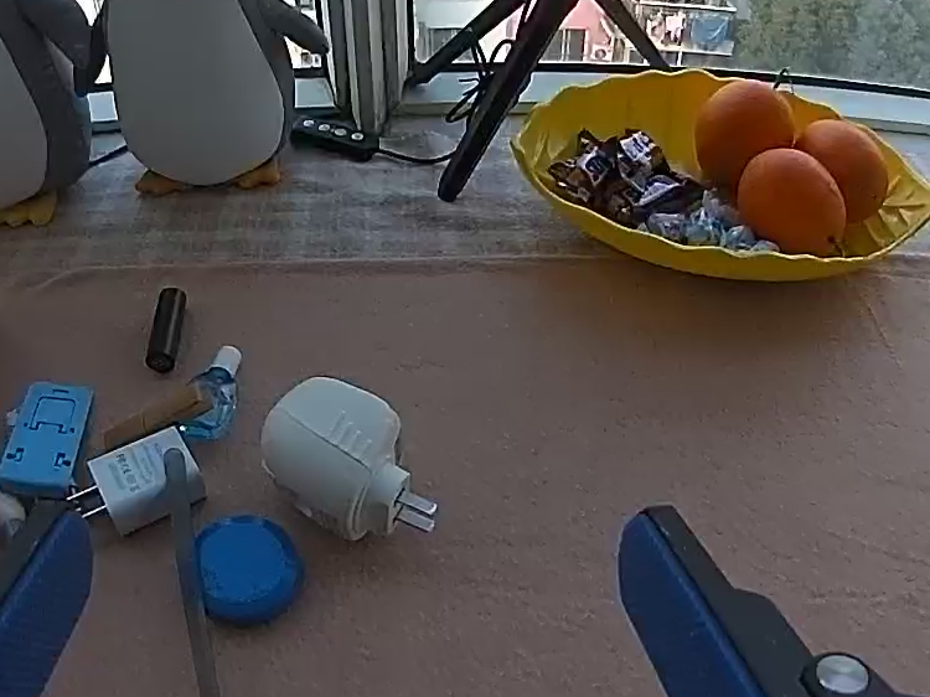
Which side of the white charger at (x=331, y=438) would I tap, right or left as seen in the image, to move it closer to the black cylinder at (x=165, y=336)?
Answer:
Right
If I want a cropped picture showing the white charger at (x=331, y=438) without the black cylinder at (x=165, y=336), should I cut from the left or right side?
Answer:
Left
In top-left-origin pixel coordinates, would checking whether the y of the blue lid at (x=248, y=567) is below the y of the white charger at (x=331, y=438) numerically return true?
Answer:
No
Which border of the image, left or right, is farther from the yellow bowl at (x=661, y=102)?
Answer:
Left
